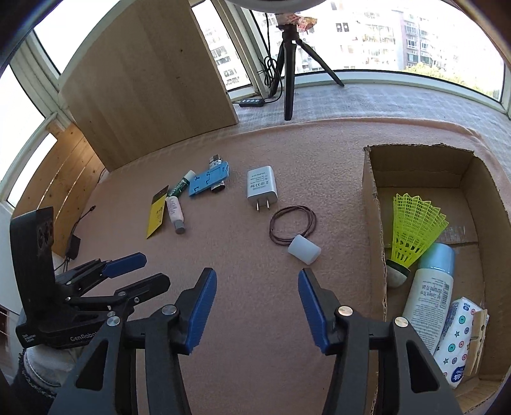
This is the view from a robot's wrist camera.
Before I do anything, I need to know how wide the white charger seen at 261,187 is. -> 4 cm
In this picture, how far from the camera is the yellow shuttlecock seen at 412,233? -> 13 cm
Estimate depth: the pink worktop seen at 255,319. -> 19 cm
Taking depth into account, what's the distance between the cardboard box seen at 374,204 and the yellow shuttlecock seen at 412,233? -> 5 cm
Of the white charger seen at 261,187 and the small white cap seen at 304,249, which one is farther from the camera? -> The white charger
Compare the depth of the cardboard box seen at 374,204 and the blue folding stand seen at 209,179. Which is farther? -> The blue folding stand
